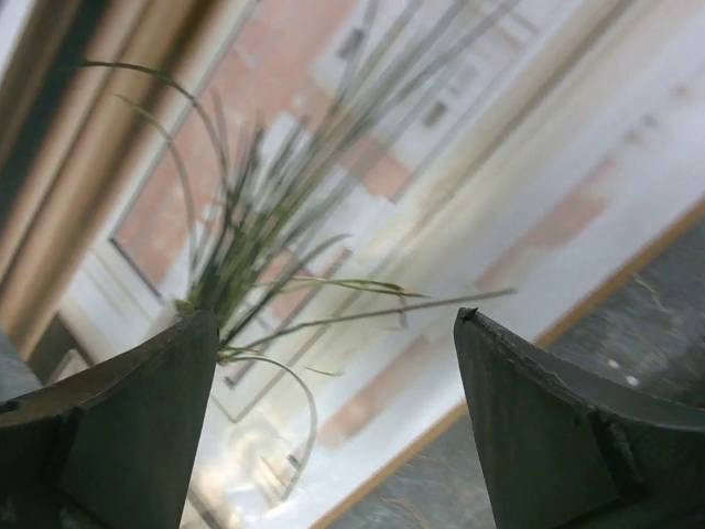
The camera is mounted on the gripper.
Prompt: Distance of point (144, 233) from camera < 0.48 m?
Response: yes

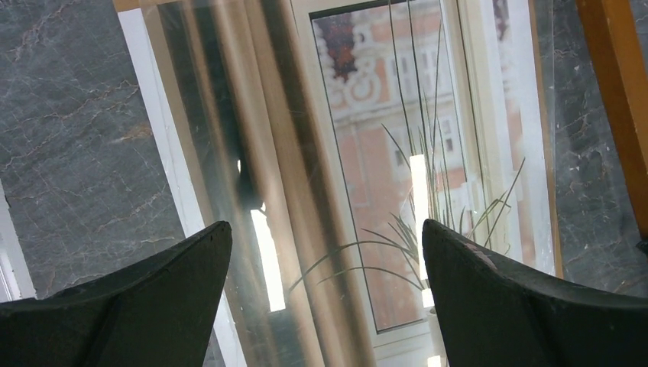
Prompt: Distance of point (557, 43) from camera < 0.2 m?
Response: no

